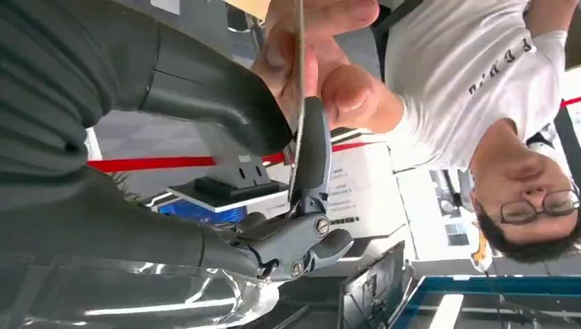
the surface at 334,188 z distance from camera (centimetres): 631
